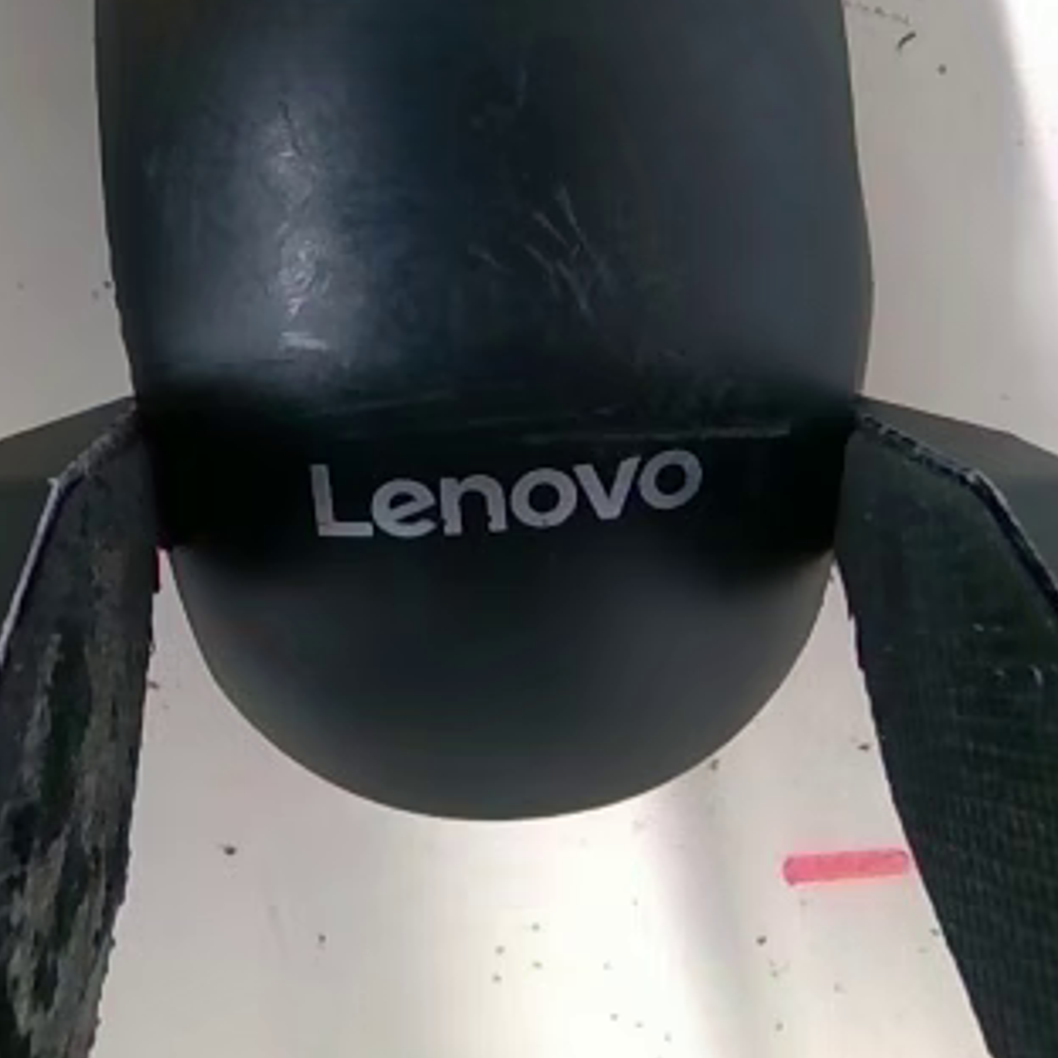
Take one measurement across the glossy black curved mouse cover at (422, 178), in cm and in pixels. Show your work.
True size ≈ 5.4 cm
Edge pixels: (106, 196), (851, 155)
Size in the image = √((851 − 106)² + (196 − 155)²) = 746 px
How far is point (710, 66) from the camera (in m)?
0.089
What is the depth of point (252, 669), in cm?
9.5
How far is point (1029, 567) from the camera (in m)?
0.067
